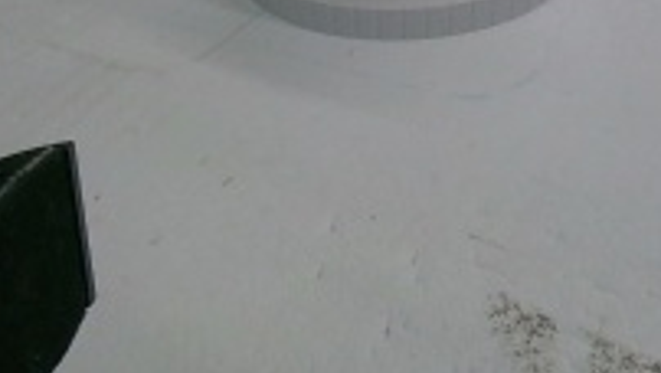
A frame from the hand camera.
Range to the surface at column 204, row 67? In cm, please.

The depth is 29.6 centimeters.

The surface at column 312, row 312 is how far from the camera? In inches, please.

The surface at column 312, row 312 sits about 7.9 inches away.

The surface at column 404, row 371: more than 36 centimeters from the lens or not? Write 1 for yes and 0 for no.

0

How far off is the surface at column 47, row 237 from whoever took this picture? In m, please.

The surface at column 47, row 237 sits about 0.084 meters away.

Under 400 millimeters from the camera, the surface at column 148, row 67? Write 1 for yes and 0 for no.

1

